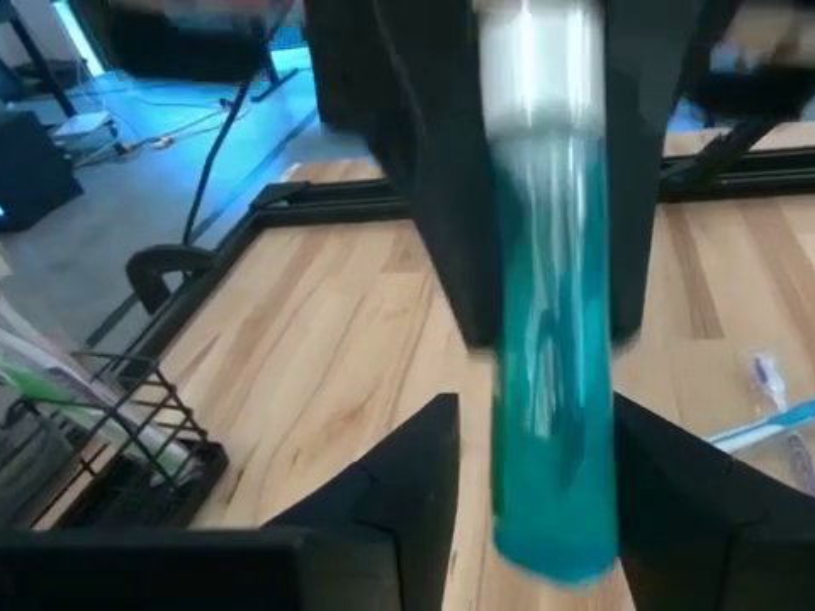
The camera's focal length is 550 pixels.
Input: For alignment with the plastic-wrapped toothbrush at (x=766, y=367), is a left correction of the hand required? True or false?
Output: false
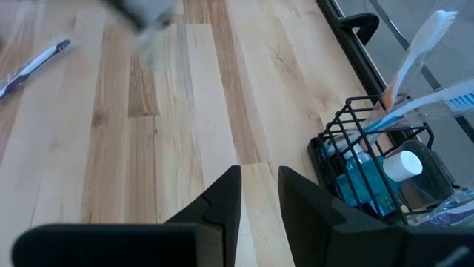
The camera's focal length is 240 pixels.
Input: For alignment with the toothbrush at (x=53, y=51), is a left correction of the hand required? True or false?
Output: true
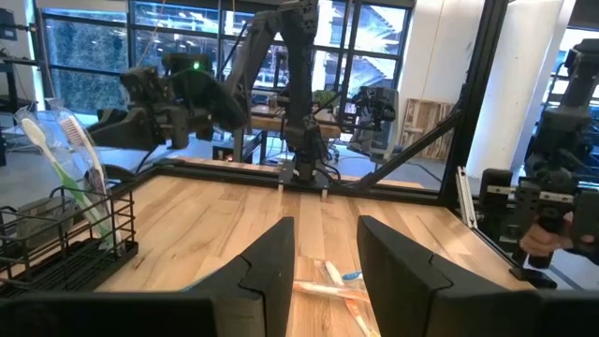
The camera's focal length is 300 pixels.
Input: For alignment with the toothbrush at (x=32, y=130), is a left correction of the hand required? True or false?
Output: true
